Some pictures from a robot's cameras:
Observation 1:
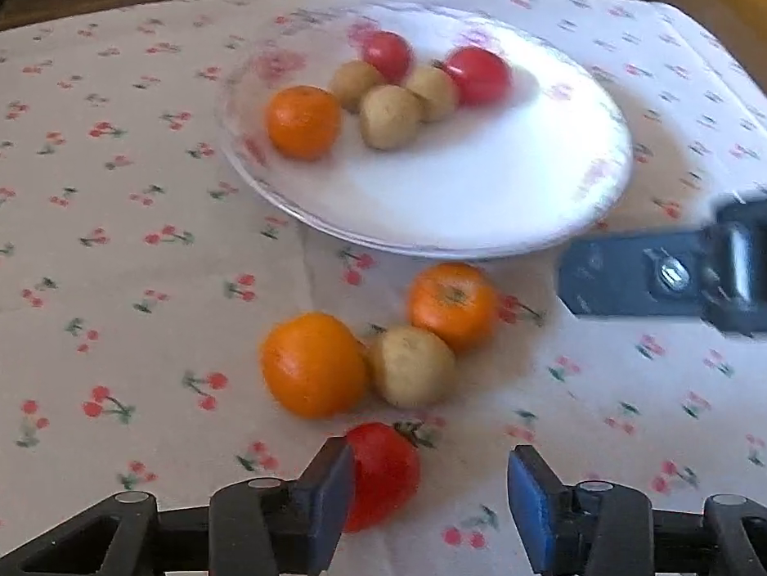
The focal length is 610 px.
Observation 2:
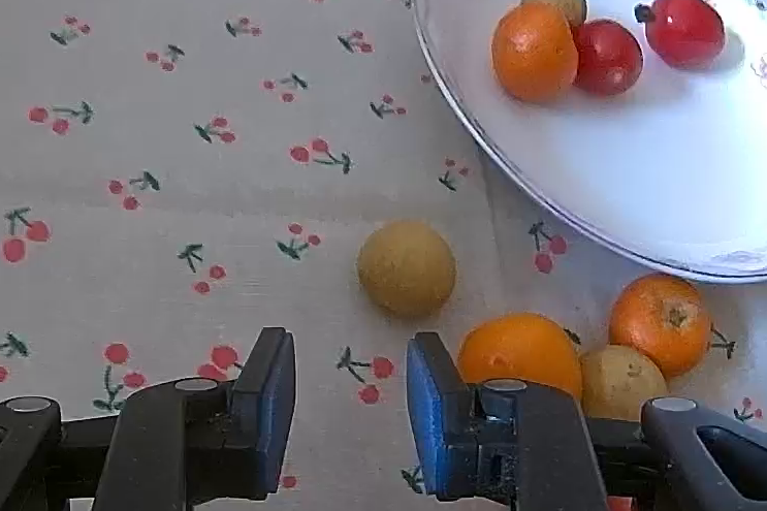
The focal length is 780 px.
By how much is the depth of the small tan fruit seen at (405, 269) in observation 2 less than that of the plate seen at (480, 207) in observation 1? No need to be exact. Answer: 2 inches
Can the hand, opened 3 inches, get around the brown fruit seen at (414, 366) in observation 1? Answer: yes
